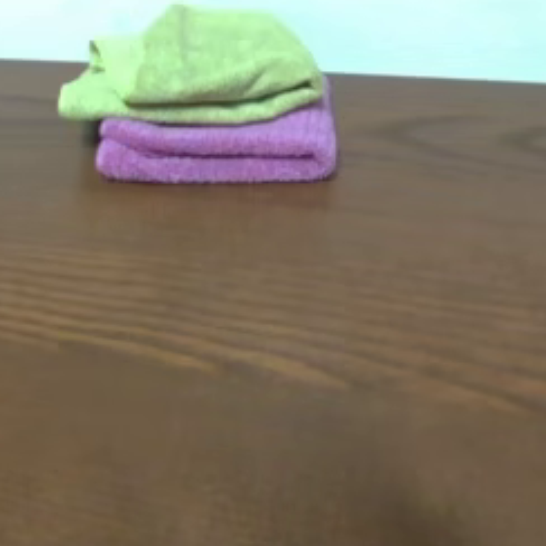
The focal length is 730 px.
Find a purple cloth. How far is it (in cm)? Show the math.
Position in the image: (278, 151)
Opposite edges: (97, 167), (334, 131)
Span in the image = √((334 - 97)² + (167 - 131)²) = 240 px
True span ≈ 14.8 cm
Depth = focal length · true span / span in the image = 730 · 14.8 / 240 = 45.0 cm
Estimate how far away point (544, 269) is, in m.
0.376
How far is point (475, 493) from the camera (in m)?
0.274
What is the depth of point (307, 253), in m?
0.398
